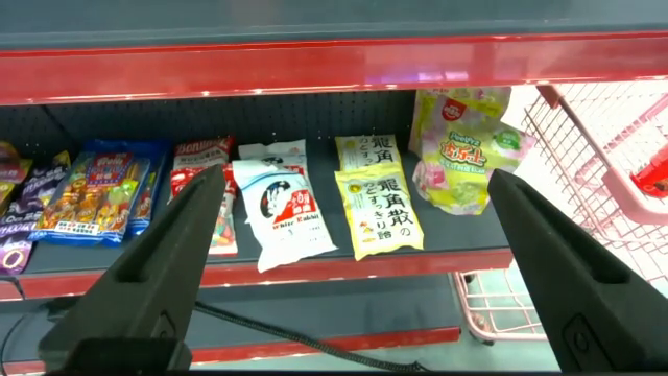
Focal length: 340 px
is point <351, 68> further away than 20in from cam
No.
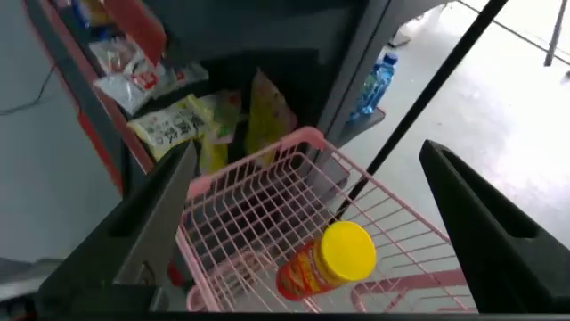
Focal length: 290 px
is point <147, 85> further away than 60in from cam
No.
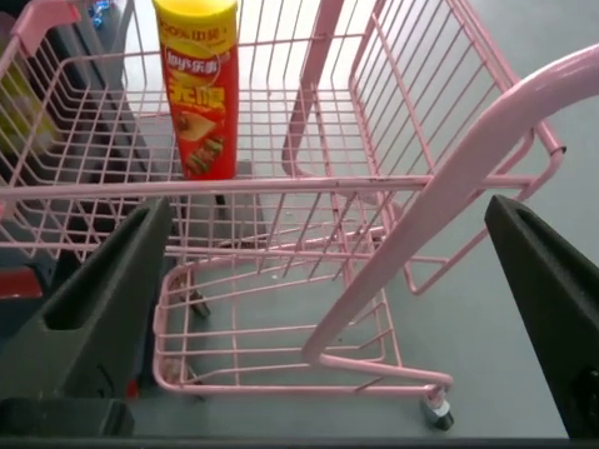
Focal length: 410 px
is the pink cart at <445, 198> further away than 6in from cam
Yes.
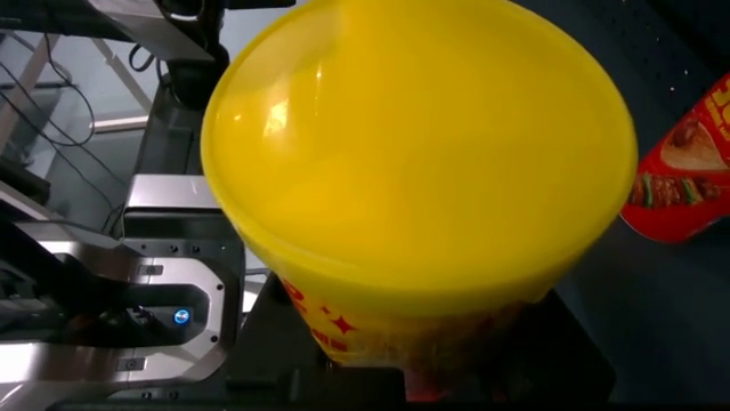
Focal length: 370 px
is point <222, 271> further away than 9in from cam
Yes.
